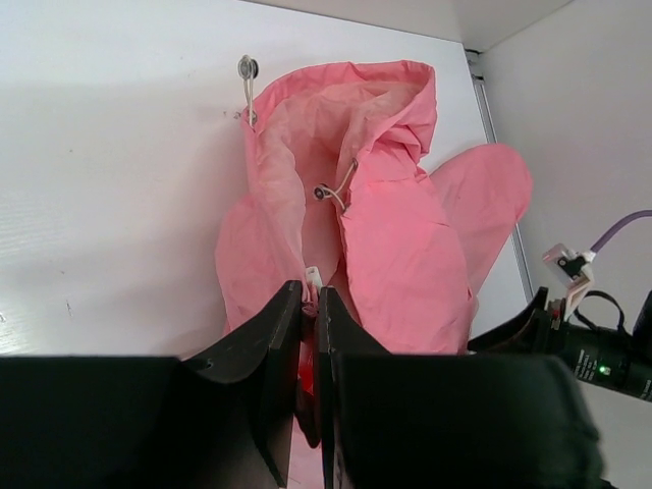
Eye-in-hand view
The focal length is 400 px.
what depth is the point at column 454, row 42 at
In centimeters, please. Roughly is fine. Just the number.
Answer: 75
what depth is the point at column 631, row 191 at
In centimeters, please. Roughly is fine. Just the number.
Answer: 69
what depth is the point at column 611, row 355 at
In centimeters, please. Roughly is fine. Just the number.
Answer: 39
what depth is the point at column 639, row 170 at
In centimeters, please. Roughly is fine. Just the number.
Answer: 67
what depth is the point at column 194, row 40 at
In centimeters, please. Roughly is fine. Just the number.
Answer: 43
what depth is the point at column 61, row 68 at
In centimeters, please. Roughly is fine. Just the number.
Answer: 36
